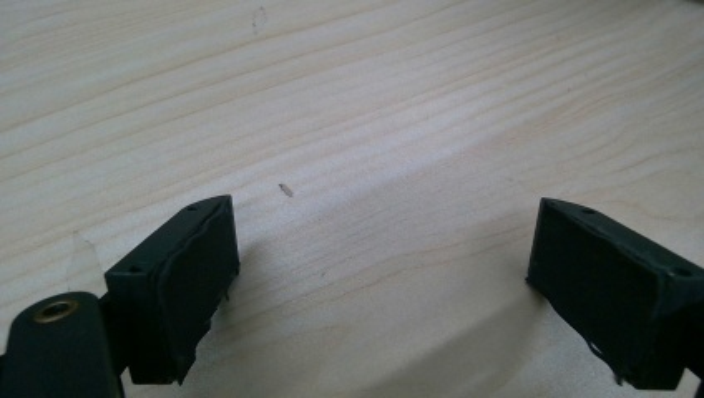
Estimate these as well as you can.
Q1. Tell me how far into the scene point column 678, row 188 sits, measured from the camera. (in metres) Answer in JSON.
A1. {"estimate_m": 0.112}

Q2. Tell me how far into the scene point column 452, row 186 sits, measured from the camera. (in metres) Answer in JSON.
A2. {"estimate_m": 0.113}

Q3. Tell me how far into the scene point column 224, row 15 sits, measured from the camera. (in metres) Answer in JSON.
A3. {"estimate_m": 0.149}

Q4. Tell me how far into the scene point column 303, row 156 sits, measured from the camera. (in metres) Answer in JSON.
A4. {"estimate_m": 0.118}

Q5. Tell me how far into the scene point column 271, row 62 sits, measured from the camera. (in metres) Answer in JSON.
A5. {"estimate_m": 0.137}

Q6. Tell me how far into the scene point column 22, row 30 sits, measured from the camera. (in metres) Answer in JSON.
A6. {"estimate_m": 0.146}

